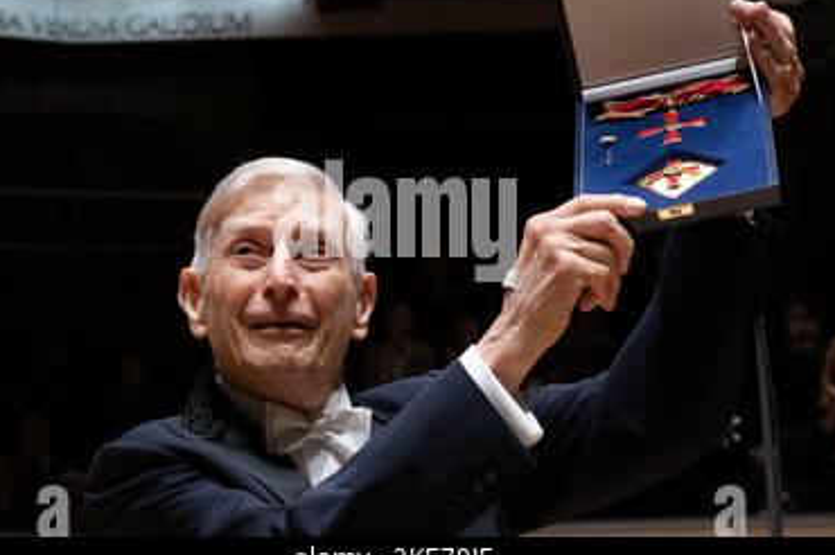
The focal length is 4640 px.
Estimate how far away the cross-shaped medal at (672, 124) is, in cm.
417.7
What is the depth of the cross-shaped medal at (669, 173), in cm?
410.1
